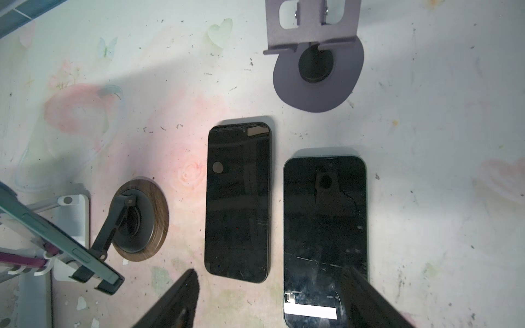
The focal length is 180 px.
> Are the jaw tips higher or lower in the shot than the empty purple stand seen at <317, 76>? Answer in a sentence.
In the shot, the jaw tips appear lower than the empty purple stand seen at <317, 76>.
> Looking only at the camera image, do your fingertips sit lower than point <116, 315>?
No.
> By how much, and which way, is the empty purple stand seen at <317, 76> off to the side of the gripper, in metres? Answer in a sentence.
Laterally, the empty purple stand seen at <317, 76> lies away from the gripper tips by 0.050 metres right.
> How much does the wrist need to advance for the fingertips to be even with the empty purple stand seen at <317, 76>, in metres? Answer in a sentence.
The forward distance from the fingertips along the gripper's axis to the empty purple stand seen at <317, 76> is 0.137 metres.
